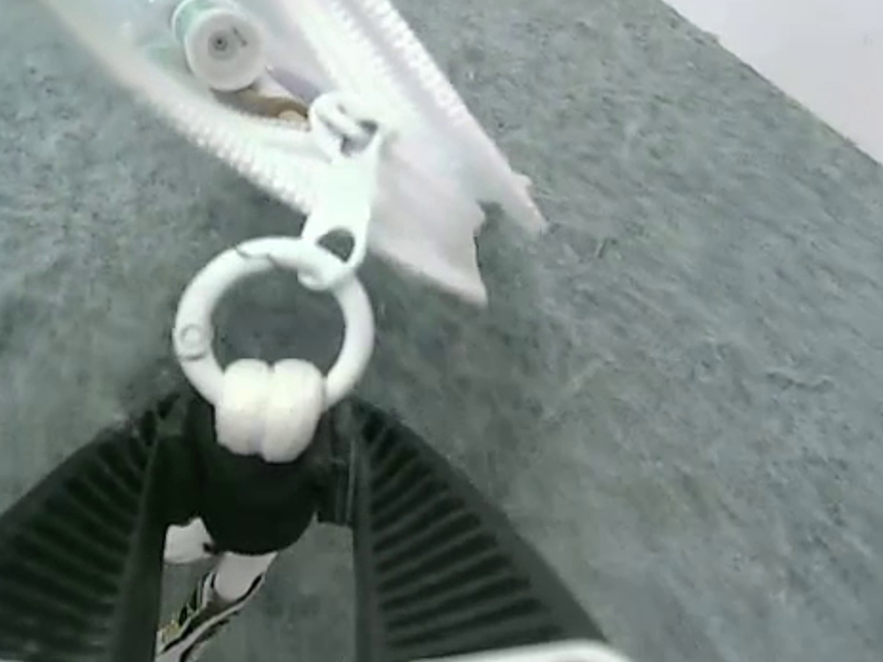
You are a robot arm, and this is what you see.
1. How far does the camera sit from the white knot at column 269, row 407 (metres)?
0.115 m.
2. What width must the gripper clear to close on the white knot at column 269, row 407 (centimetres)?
1.4 cm.
